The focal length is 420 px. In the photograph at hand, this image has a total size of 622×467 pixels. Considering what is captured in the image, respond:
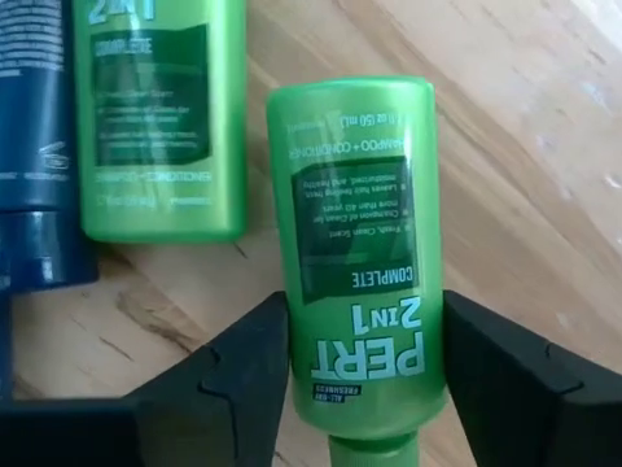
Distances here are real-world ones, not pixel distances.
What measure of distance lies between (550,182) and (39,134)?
0.124m

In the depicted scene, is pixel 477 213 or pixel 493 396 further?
pixel 477 213

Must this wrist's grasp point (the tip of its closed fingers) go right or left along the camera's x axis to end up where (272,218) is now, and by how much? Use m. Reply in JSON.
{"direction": "left", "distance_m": 0.026}

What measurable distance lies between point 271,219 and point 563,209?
0.077 m

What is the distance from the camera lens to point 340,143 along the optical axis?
0.263 feet

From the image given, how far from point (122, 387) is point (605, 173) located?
14.4cm

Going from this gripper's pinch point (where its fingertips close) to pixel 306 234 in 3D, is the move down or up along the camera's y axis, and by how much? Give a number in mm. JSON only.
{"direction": "up", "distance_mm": 19}

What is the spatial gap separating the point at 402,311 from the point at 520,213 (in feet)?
0.161

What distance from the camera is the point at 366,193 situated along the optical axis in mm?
81

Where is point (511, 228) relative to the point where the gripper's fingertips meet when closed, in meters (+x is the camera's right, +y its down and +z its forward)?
(0.038, -0.020, 0.000)

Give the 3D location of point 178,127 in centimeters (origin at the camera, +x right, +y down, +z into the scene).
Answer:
(-2.8, -2.2, 9.0)

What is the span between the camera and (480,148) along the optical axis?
0.353 ft

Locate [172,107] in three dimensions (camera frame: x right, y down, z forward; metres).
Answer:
(-0.029, -0.027, 0.090)

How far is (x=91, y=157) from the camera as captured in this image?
0.304 ft

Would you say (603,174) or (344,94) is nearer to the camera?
(344,94)

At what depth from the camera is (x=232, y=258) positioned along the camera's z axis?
0.116 m

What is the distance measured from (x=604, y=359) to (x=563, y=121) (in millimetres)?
65

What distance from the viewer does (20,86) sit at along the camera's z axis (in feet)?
0.314

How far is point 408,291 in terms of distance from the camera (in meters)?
0.084

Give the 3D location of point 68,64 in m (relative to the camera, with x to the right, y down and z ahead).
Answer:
(-0.057, -0.040, 0.101)

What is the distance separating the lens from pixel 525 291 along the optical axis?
0.109 metres

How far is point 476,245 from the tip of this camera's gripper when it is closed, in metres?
0.032

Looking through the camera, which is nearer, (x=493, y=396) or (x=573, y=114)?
(x=493, y=396)

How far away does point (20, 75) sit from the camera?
9.6 cm
